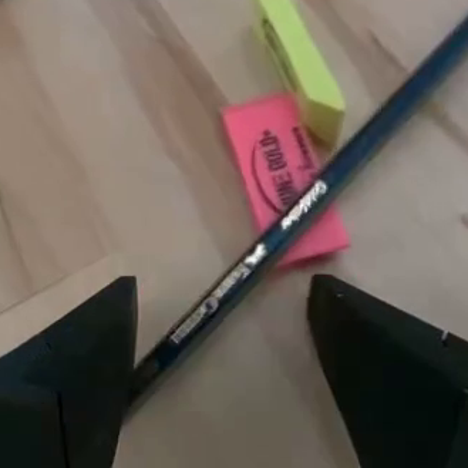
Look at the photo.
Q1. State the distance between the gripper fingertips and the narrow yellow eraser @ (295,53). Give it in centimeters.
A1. About 6.4 centimeters.

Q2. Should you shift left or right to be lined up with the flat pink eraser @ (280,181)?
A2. Right.

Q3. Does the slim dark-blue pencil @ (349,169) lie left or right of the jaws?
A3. Right.

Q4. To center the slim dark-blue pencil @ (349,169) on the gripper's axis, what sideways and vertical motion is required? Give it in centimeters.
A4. Right: 3.3 centimeters and up: 2.4 centimeters.

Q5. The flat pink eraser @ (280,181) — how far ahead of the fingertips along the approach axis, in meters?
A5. About 0.019 meters.

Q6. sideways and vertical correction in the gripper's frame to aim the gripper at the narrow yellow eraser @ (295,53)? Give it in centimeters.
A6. Right: 1.9 centimeters and up: 5.3 centimeters.

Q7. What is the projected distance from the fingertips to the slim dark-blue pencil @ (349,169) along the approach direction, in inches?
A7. About 0.8 inches.

